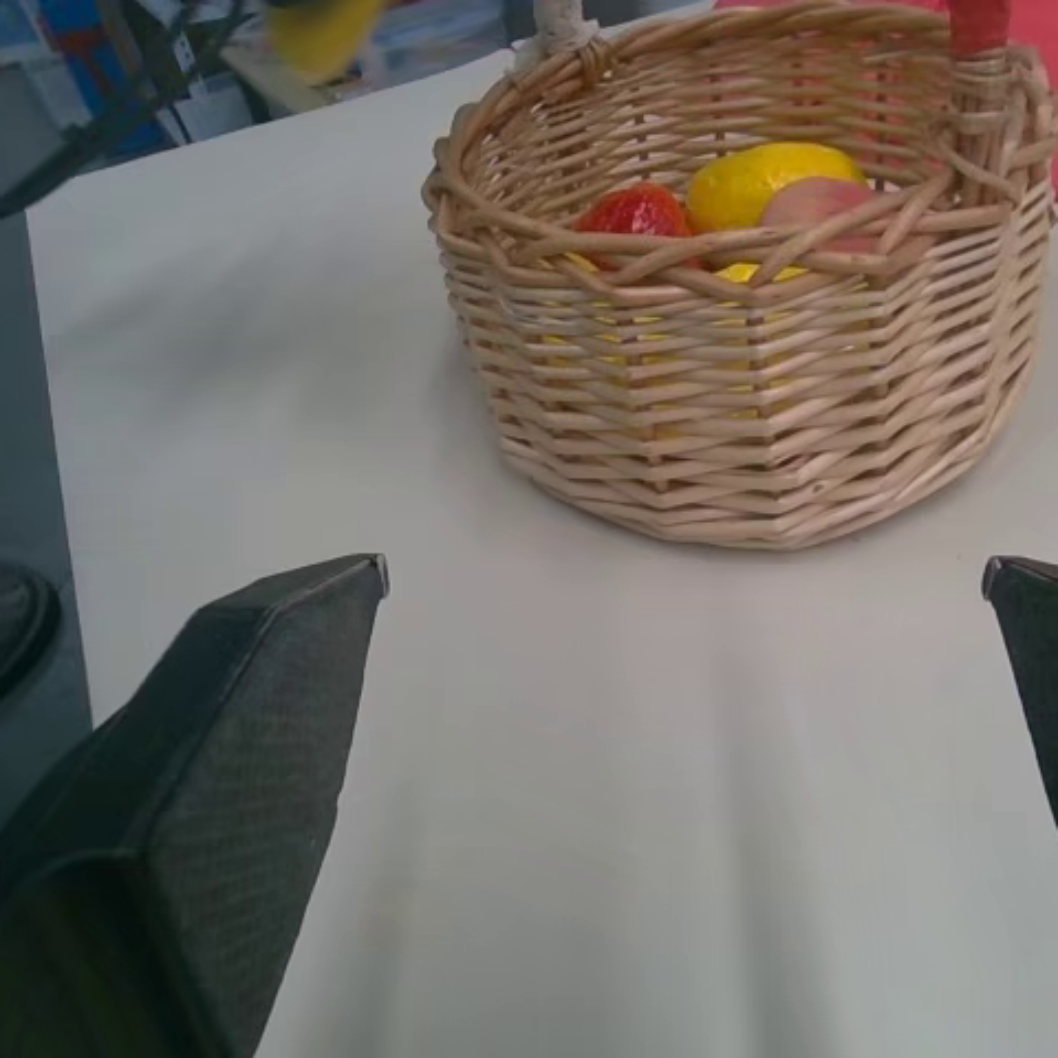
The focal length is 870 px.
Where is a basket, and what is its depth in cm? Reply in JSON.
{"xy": [779, 408], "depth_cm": 21.4}
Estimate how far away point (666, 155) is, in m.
0.358
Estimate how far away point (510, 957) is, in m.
0.189
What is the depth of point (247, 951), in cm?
6.6
